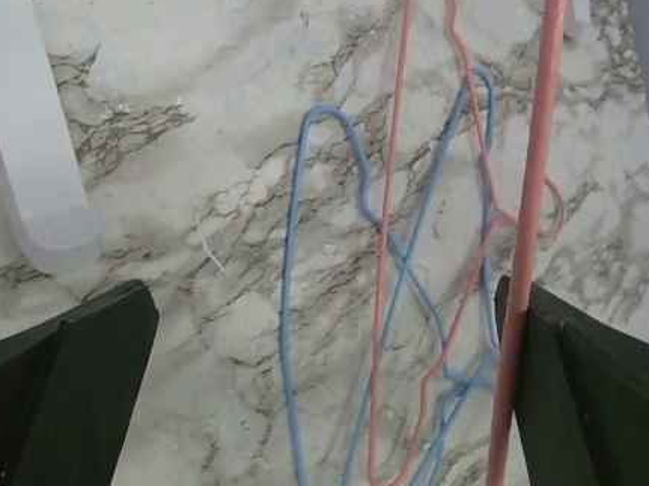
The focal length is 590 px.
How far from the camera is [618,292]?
1.972 ft

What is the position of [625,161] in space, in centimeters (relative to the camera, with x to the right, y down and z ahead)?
(32.6, -8.8, 62.0)

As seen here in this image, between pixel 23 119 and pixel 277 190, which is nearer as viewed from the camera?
pixel 23 119

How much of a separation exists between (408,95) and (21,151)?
26.1cm

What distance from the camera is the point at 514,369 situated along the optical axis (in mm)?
132

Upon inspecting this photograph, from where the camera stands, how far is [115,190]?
0.29 m

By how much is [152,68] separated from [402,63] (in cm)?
17.8

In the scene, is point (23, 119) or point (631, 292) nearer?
point (23, 119)

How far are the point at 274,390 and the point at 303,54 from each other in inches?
8.00

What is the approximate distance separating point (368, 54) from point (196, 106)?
136mm

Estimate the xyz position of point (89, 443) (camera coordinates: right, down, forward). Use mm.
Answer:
(-45, 38, 115)

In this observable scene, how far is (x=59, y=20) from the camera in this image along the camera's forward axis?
277mm

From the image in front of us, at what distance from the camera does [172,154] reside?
311 mm

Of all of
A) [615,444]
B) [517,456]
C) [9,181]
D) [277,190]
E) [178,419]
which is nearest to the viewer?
[615,444]

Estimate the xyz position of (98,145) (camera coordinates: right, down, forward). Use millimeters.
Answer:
(-109, -48, 288)

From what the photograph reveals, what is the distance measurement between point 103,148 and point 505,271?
1.084ft

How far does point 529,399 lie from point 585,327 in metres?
0.03

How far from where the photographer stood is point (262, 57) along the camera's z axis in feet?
1.13

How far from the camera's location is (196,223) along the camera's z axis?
319mm

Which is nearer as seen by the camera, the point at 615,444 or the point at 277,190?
the point at 615,444

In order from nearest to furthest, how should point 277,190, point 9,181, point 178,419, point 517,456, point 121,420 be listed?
point 121,420
point 9,181
point 178,419
point 277,190
point 517,456

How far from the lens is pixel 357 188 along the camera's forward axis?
15.27 inches

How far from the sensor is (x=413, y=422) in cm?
41.6
